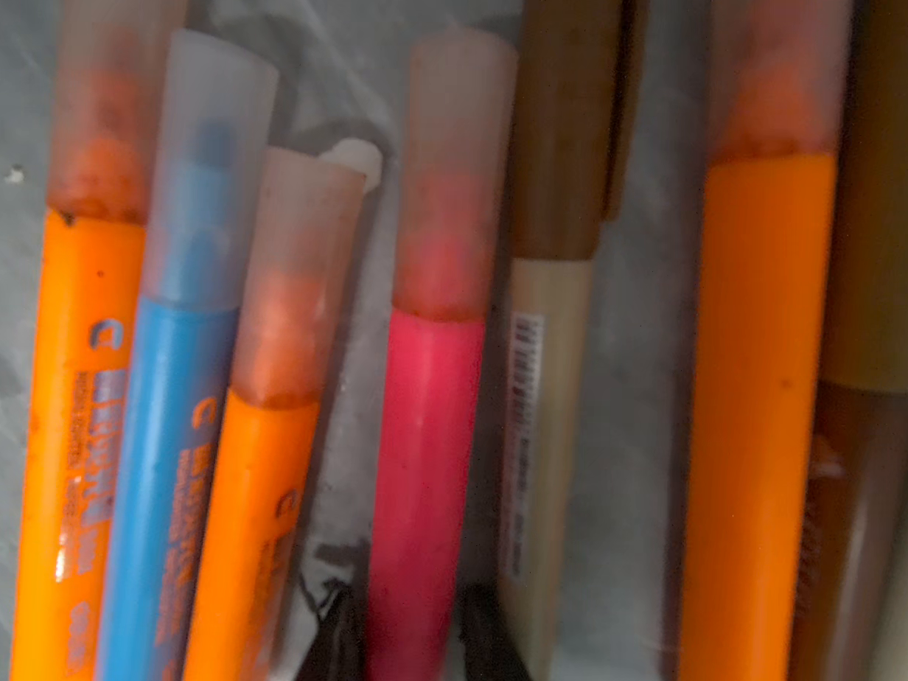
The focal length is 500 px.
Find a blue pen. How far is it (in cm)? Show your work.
Location: (219, 90)
Edge pixels: (126, 407), (220, 420)
Apparent size = √((220 − 126)² + (420 − 407)²) = 95 px
Actual size ≈ 1.4 cm
Distance = focal length × actual size ÷ apparent size = 500 × 1.4 ÷ 95 = 7.4 cm
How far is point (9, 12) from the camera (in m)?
0.078
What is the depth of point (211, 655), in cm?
8.4
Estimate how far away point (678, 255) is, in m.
0.079
